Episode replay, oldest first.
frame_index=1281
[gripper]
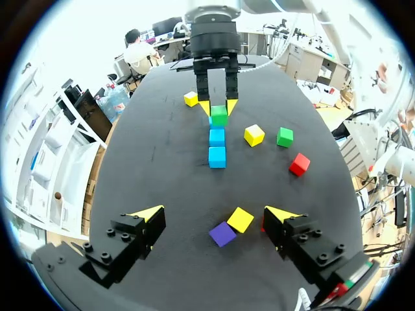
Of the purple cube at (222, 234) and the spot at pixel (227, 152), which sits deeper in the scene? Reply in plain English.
The spot at pixel (227, 152) is the more distant one.

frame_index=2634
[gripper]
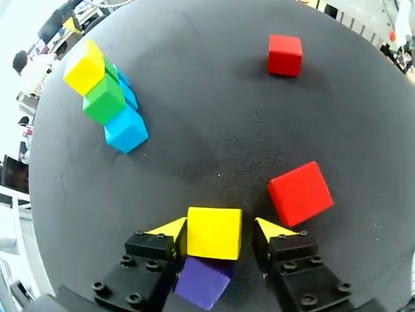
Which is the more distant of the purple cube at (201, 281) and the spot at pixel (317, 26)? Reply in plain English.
I'd go with the spot at pixel (317, 26).

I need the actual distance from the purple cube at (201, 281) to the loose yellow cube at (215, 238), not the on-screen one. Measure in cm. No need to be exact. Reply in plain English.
3 centimetres or so.

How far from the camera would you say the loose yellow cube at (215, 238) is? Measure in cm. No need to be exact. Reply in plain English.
Maybe 9 centimetres.

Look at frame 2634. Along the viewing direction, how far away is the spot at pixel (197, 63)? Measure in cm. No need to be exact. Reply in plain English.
It's roughly 18 centimetres from the lens.

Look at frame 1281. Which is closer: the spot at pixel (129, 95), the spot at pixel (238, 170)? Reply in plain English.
Should be the spot at pixel (238, 170).

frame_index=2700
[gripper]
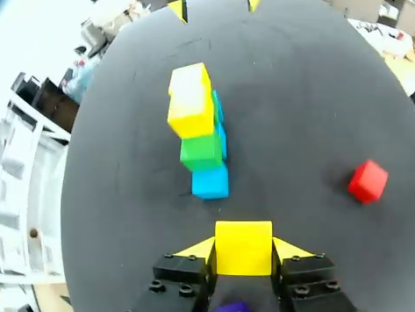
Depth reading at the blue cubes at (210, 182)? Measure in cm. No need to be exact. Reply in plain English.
Approximately 17 centimetres.

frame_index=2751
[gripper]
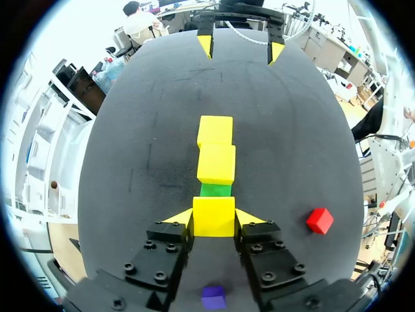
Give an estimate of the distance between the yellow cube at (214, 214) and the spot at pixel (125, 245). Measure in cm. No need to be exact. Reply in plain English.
Around 20 centimetres, point to point.

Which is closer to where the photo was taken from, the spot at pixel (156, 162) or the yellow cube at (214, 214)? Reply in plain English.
Going with the yellow cube at (214, 214).

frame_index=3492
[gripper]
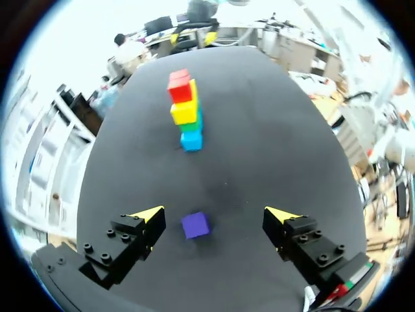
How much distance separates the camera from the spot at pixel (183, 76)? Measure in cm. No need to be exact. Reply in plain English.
Around 18 centimetres.

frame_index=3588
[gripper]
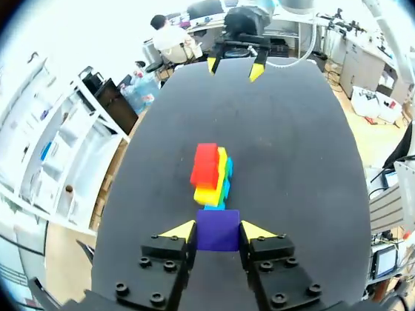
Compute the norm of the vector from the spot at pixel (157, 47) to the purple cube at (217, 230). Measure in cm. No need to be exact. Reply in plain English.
Looks like 221 centimetres.

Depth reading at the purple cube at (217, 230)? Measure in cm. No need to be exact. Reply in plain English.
Somewhere near 11 centimetres.

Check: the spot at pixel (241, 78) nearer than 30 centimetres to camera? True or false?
false

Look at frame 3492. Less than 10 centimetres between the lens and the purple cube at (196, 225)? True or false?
false

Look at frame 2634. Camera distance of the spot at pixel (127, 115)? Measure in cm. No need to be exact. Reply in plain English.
Its depth is about 14 centimetres.

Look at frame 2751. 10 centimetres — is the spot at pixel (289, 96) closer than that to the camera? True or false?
false

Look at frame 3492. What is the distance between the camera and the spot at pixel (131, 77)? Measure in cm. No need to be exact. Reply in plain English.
Looks like 50 centimetres.

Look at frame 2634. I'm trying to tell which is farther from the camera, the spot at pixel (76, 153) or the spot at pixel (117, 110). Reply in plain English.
It's the spot at pixel (76, 153).

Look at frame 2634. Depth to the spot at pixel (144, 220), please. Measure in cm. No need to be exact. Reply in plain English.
Somewhere near 14 centimetres.

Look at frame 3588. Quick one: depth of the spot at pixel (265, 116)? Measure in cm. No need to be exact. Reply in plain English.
Depth: 39 centimetres.

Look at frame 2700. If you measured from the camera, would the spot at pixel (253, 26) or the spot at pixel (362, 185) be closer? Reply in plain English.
The spot at pixel (362, 185) is nearer the lens.

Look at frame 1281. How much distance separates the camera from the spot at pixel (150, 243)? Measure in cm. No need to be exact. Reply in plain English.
8 centimetres.

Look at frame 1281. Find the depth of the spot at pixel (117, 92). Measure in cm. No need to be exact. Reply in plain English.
I'd estimate 139 centimetres.

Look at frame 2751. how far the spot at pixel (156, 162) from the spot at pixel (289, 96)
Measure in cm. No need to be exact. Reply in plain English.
Around 30 centimetres.

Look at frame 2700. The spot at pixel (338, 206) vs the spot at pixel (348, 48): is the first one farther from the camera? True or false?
false

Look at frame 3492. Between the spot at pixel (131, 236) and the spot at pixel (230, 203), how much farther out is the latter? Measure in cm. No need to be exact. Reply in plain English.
Around 14 centimetres, I think.

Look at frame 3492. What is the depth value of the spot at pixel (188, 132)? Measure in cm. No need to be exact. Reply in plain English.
23 centimetres or so.

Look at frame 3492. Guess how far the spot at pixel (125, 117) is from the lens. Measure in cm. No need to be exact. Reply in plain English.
Maybe 33 centimetres.

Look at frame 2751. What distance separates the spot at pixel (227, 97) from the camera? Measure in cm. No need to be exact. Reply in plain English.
The depth is 24 centimetres.

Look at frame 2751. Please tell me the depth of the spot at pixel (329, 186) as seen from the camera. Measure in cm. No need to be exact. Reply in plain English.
18 centimetres or so.

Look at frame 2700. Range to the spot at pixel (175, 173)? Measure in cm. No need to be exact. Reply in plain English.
It's about 22 centimetres away.

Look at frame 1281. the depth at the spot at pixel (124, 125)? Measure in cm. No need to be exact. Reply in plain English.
Around 36 centimetres.

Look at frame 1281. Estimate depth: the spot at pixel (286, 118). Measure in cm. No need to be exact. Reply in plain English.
I'd say 33 centimetres.

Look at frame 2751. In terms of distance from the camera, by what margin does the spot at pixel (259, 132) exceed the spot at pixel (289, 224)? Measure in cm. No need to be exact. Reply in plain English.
Roughly 5 centimetres.

